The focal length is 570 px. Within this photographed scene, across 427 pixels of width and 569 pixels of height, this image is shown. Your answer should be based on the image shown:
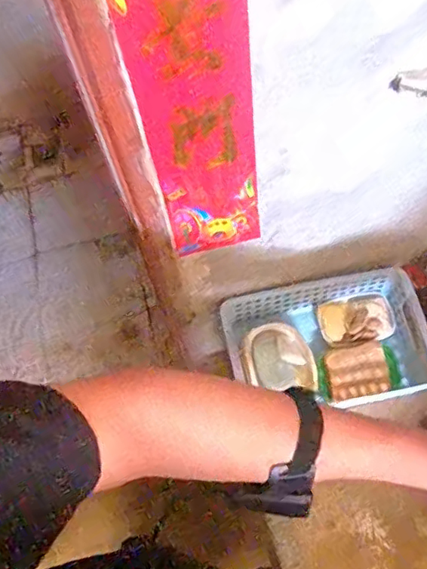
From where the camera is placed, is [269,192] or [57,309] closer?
[269,192]

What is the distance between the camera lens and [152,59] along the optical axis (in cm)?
45.5

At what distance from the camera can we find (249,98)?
19.86 inches

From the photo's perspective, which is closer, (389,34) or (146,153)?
(389,34)

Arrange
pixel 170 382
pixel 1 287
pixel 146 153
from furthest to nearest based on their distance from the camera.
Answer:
pixel 1 287
pixel 146 153
pixel 170 382

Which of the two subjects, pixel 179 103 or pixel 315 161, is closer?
pixel 179 103

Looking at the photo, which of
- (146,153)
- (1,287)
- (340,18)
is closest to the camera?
(340,18)

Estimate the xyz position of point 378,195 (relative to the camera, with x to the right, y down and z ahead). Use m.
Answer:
(0.195, -0.105, 0.670)

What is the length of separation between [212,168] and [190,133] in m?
0.052

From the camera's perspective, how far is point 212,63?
467mm

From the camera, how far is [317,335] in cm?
82.2

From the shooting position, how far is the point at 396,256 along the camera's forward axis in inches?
31.39

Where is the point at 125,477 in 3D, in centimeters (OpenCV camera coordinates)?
(-6.1, 13.5, 40.1)

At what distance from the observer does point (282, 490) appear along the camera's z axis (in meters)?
0.434

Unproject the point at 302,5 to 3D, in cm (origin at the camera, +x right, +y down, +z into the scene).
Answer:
(6.8, -21.3, 44.0)

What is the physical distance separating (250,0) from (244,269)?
0.360 metres

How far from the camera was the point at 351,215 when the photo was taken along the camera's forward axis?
27.16 inches

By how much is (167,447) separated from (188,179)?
274 mm

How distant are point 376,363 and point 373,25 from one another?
44.9cm

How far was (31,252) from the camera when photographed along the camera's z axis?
760 millimetres

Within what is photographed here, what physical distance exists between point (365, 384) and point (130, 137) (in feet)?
1.497

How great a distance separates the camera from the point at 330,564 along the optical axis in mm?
821

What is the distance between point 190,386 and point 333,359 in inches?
15.89
